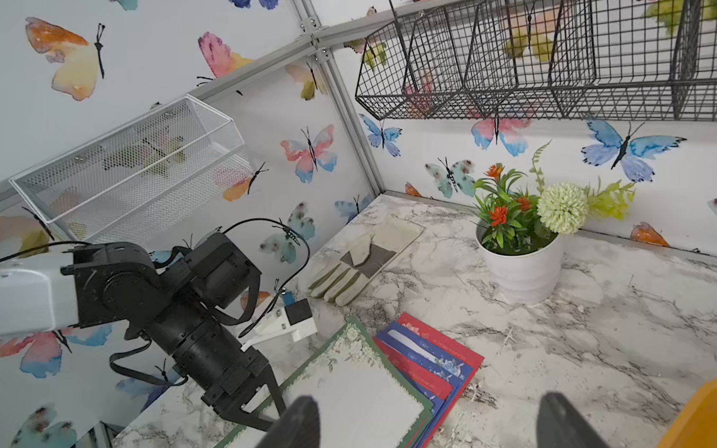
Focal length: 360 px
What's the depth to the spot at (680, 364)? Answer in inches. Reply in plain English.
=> It's 14.6 inches away.
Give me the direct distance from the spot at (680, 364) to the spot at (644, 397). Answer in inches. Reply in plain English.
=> Estimated: 2.4 inches.
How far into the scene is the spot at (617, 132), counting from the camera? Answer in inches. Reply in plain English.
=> Estimated at 18.7 inches.
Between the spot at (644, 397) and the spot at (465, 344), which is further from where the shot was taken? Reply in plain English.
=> I think the spot at (465, 344).
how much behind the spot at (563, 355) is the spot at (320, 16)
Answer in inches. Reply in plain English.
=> The spot at (320, 16) is 14.1 inches farther back.
